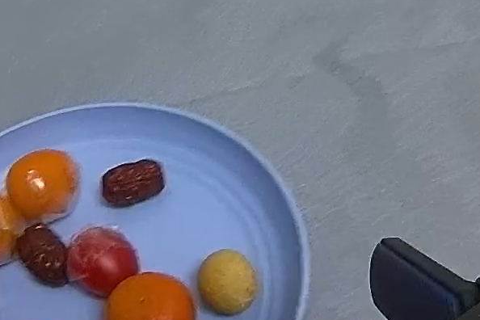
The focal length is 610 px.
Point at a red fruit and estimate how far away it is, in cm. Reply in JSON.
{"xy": [102, 257], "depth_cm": 26.3}
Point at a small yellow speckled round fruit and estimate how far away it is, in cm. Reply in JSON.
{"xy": [228, 280], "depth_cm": 25.0}
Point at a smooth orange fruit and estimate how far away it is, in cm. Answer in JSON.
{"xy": [151, 309], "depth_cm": 23.6}
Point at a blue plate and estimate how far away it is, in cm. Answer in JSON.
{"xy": [223, 199], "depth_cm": 30.0}
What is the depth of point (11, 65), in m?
0.410
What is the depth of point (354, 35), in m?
0.384
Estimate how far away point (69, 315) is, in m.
0.268
